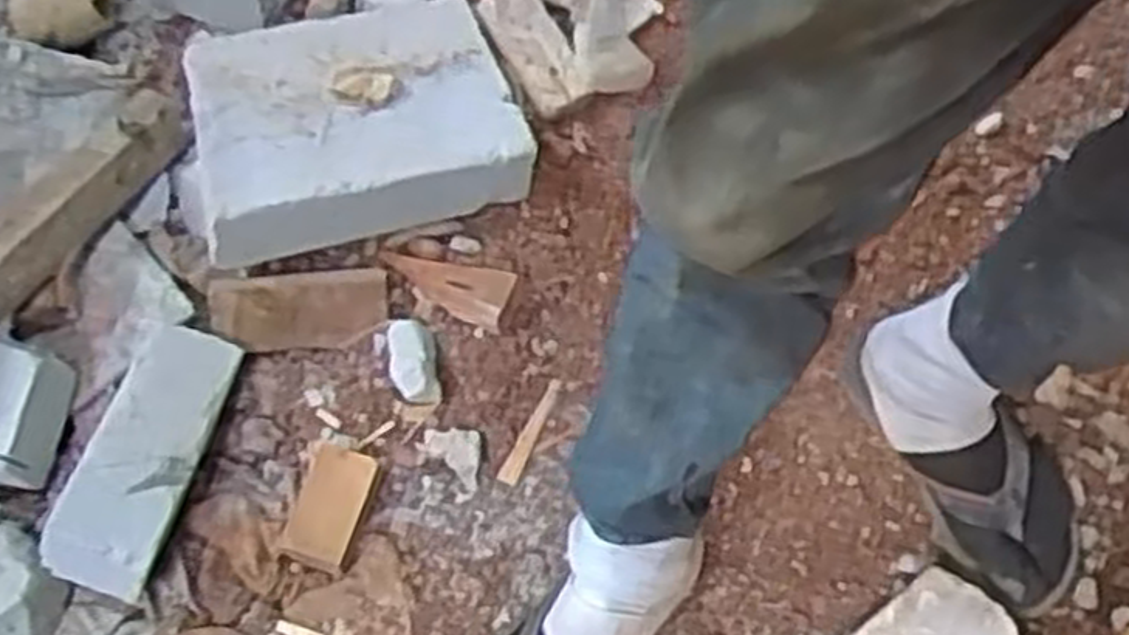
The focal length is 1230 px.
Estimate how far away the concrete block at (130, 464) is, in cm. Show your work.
Opposite edges: (201, 331), (80, 585)
Physical size ≈ 22.2 cm
Apparent size = √((201 - 80)² + (585 - 331)²) = 281 px
Distance = focal length × physical size / apparent size = 1230 × 22.2 / 281 = 97.2 cm
